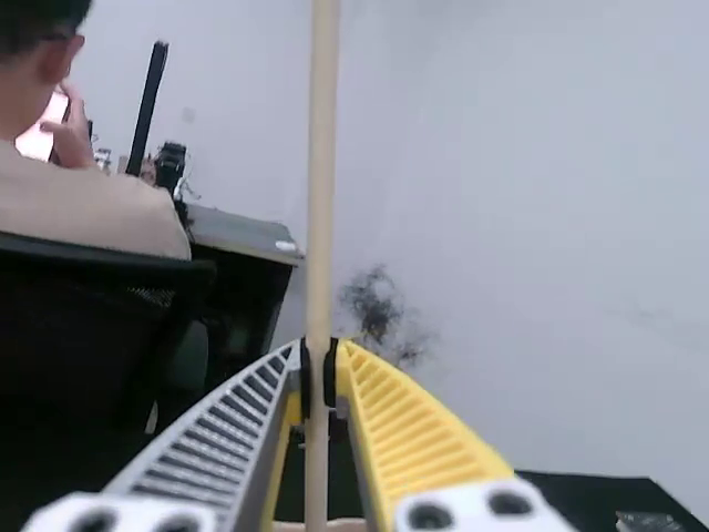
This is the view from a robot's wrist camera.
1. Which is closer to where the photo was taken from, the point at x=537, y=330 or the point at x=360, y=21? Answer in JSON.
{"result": "point at x=537, y=330"}
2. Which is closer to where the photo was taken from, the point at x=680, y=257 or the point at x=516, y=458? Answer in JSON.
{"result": "point at x=680, y=257"}
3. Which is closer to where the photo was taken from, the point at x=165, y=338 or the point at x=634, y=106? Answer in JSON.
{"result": "point at x=165, y=338"}
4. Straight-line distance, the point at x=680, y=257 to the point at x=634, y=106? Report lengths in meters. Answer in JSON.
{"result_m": 0.323}
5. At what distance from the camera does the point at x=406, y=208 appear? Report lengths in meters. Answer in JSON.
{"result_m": 1.662}
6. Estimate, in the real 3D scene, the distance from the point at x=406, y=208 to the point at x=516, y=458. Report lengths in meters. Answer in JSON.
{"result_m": 0.841}
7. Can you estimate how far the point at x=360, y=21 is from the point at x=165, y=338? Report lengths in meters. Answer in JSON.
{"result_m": 1.762}
